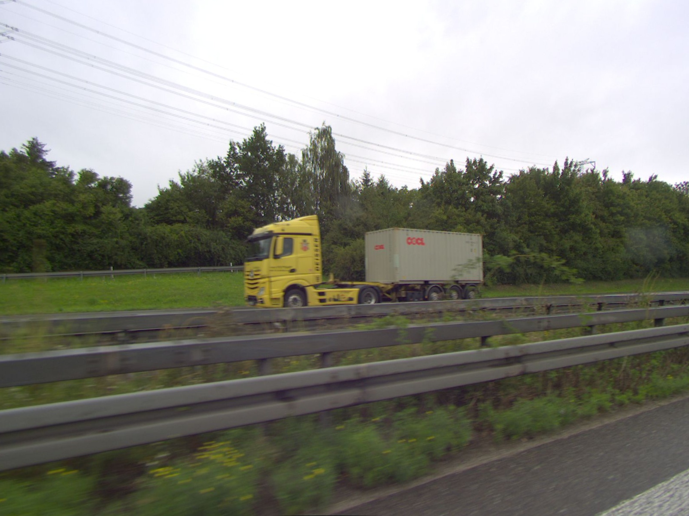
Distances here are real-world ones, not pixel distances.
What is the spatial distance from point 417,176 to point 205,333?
44606 millimetres

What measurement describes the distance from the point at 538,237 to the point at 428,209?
11.9m

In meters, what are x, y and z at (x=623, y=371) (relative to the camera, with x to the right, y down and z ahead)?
(3.61, 1.42, 5.64)

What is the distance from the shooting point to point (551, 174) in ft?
160

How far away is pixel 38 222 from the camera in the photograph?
110ft

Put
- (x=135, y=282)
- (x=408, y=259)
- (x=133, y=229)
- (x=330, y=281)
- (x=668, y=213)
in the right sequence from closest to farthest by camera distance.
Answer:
(x=330, y=281) → (x=408, y=259) → (x=135, y=282) → (x=133, y=229) → (x=668, y=213)

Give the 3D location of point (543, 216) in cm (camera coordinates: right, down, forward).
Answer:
(2187, -444, 4769)

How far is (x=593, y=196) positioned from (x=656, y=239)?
12.4 metres

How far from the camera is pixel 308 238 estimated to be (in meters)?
17.4

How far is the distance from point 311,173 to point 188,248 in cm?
2446

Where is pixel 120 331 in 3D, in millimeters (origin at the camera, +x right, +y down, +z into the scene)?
(-2665, 844, 4928)

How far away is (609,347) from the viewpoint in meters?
5.41

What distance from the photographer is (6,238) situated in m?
32.7

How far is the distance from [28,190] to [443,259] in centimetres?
3509

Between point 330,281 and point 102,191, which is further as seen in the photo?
point 102,191

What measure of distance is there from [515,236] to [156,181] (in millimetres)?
39138

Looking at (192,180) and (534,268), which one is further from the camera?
(192,180)

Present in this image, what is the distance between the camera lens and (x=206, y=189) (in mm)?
48225

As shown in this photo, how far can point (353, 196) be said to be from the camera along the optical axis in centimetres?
5963

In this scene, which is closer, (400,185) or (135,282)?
(135,282)

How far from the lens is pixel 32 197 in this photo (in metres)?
34.9

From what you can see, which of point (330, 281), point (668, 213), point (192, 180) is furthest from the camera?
point (668, 213)

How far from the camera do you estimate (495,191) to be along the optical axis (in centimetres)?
4357
